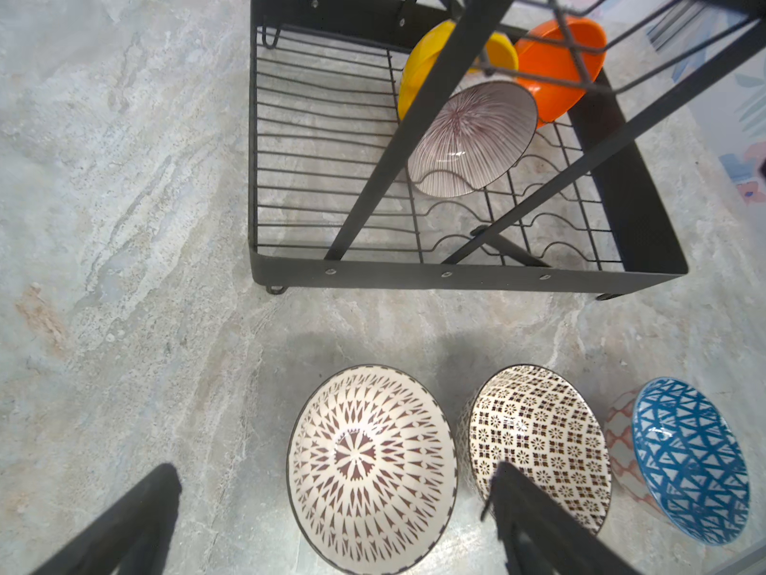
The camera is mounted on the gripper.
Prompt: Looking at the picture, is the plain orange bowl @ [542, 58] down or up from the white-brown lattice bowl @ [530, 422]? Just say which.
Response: Up

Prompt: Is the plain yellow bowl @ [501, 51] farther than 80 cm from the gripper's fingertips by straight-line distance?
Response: No

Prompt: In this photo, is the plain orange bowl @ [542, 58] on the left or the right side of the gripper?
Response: Right

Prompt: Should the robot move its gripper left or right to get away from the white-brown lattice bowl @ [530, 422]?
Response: Left

